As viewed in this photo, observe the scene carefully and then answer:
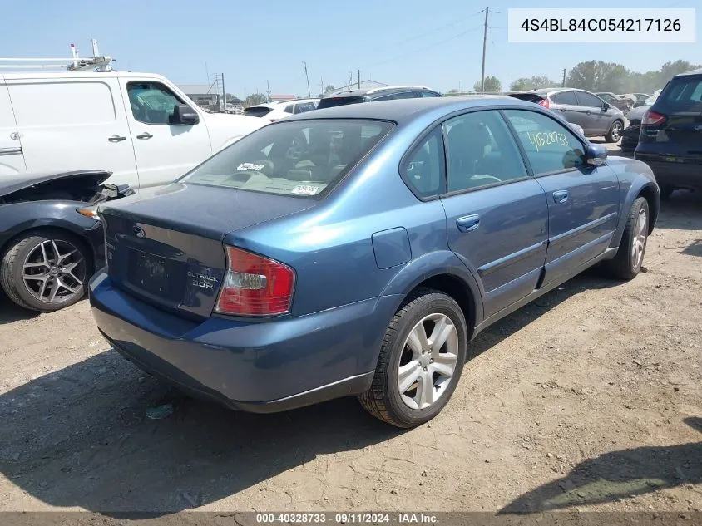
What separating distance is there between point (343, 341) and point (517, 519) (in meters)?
1.02

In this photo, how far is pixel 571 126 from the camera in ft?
14.0

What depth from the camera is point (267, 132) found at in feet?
11.8

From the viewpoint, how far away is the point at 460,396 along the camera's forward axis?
10.5 feet

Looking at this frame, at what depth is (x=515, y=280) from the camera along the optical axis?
3.43 m

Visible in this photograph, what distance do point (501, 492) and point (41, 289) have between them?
3.88m

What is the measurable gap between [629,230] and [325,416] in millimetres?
3126

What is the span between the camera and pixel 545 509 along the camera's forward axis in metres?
2.32

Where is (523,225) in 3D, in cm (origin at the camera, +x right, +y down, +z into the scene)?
(104, -23, 337)

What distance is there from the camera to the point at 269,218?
7.84ft

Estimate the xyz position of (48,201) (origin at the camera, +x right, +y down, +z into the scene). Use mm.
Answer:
(-2467, -502, 4553)

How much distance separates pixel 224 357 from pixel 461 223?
1418 mm

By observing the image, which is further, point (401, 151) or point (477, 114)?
point (477, 114)

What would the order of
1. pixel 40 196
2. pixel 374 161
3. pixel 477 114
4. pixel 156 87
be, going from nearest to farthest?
pixel 374 161
pixel 477 114
pixel 40 196
pixel 156 87

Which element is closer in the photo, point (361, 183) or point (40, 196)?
point (361, 183)

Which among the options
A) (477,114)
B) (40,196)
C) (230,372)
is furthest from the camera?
(40,196)

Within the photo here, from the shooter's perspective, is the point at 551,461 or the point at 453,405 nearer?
the point at 551,461

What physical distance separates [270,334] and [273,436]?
922 mm

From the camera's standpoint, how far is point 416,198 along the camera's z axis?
2795mm

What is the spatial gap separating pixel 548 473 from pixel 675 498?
51 cm

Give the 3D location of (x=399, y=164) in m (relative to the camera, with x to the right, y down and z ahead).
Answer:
(0.24, -0.49, 2.79)

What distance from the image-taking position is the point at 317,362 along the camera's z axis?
2359mm

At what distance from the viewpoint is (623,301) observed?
4.48 m
